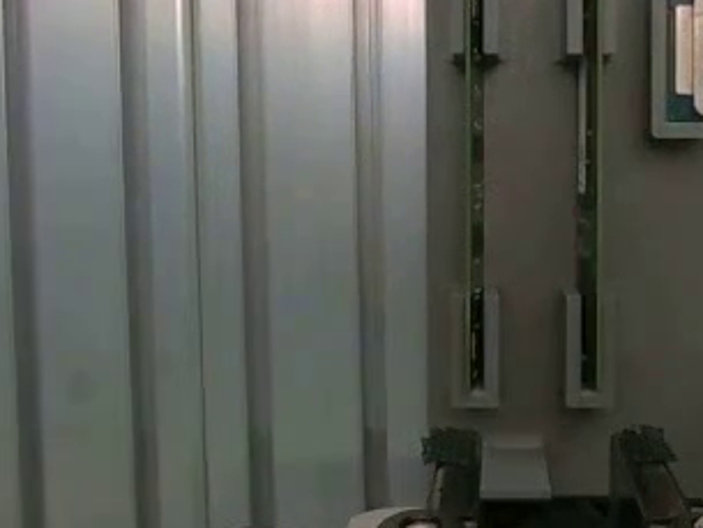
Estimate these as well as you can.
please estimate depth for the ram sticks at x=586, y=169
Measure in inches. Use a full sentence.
The z-distance from the camera to the ram sticks at x=586, y=169 is 11.1 in.
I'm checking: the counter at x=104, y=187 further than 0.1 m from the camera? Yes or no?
yes
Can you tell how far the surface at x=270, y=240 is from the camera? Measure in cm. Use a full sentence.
From the viewpoint of this photo, the surface at x=270, y=240 is 31.9 cm away.
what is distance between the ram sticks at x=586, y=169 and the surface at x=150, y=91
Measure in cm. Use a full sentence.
The segment joining the ram sticks at x=586, y=169 and the surface at x=150, y=91 has a length of 15.1 cm.
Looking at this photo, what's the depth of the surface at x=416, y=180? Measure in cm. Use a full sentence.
The surface at x=416, y=180 has a depth from the camera of 30.8 cm.
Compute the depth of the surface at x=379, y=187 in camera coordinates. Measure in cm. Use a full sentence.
From the lens, the surface at x=379, y=187 is about 31.3 cm away.
